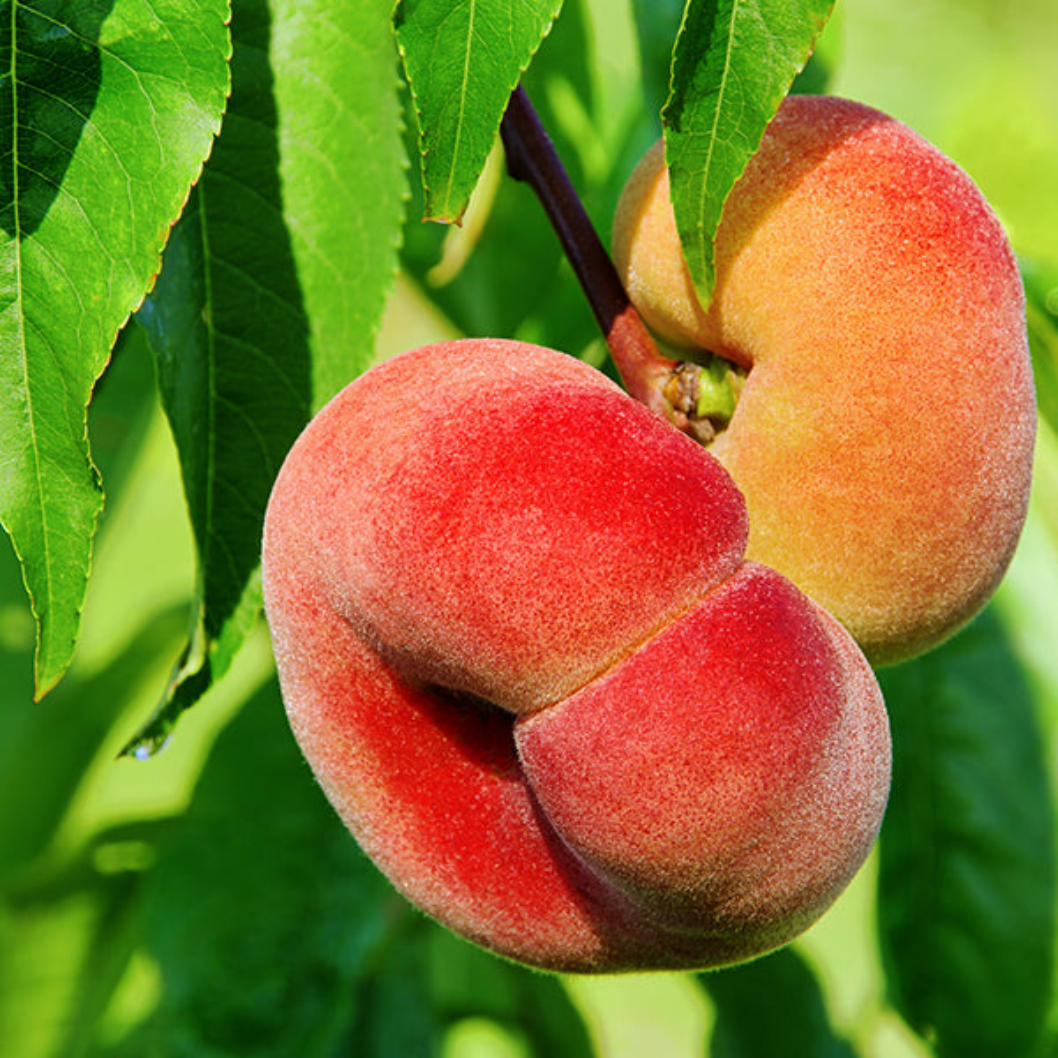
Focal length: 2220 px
I want to know how far the orange yellow peach at pixel [857, 365] is from the camera. [inches]
Answer:
8.9 in
Which is closer: the peach at pixel [565, 669], the peach stem at pixel [595, 265]?
Answer:
The peach
will need to grip the peach at pixel [565, 669], how wide is it
[inches]
Answer:
2.7 in
